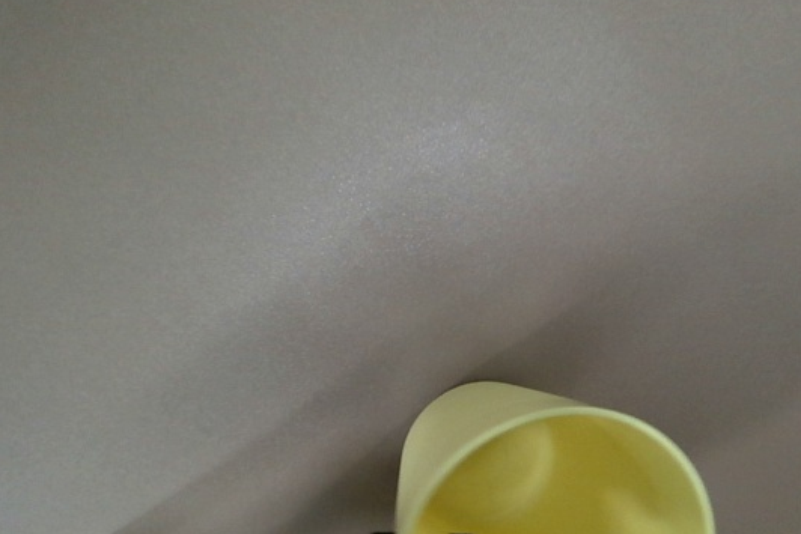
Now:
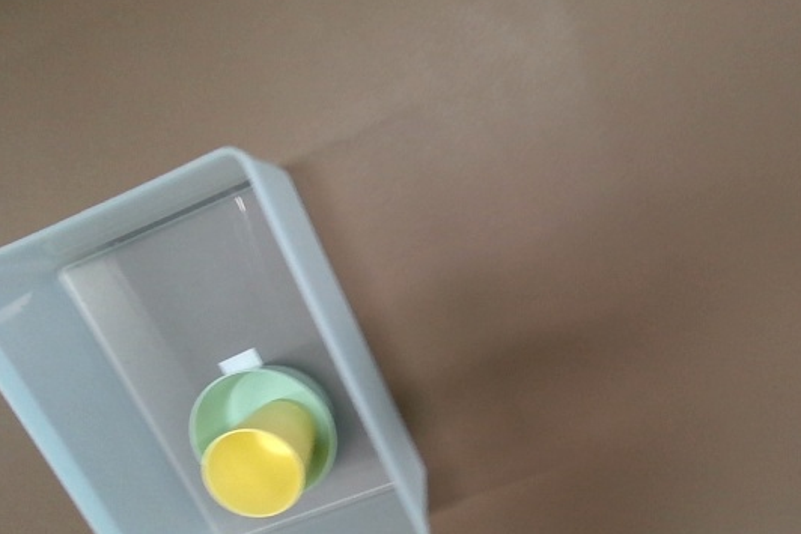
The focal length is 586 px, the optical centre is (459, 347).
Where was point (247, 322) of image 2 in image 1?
out of view
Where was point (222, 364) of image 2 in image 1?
out of view
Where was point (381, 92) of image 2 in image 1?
[315, 367]
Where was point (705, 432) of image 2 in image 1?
out of view
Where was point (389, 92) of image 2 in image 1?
[330, 364]
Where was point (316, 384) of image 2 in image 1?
out of view
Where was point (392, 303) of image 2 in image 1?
out of view
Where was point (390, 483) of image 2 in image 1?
out of view
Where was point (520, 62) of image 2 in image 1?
[587, 247]
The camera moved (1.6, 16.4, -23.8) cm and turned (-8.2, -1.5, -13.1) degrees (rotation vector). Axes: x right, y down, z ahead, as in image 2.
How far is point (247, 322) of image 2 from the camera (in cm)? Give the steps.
Same point in image 1: out of view, so can't triangulate
Estimated depth: about 51.2 cm
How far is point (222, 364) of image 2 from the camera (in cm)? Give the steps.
Same point in image 1: out of view, so can't triangulate
Estimated depth: about 52.5 cm
